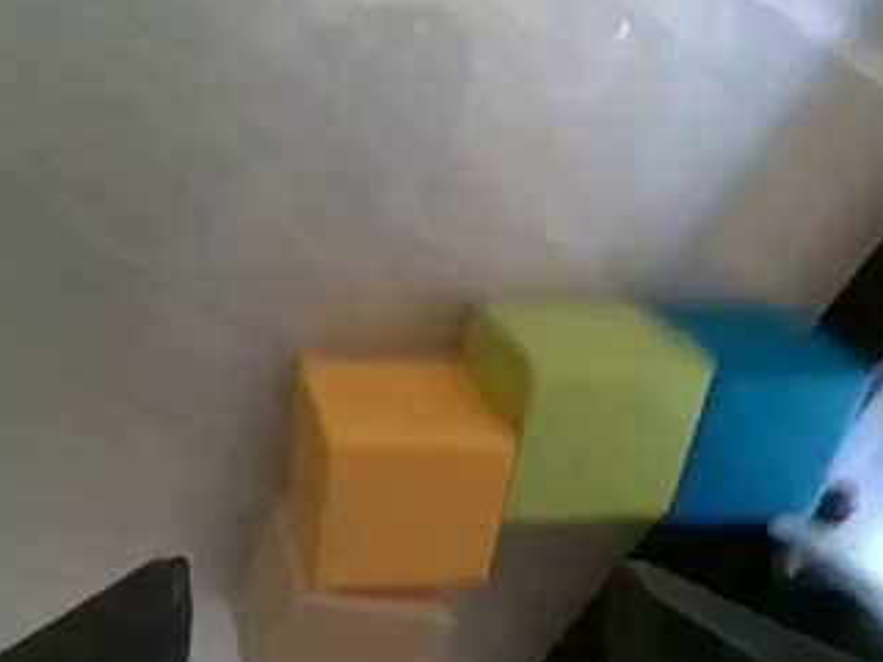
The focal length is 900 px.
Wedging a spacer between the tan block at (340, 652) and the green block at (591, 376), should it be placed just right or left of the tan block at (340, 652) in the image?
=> right
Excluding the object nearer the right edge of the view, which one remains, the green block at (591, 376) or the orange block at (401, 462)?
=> the orange block
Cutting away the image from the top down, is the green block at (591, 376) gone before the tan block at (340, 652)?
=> yes
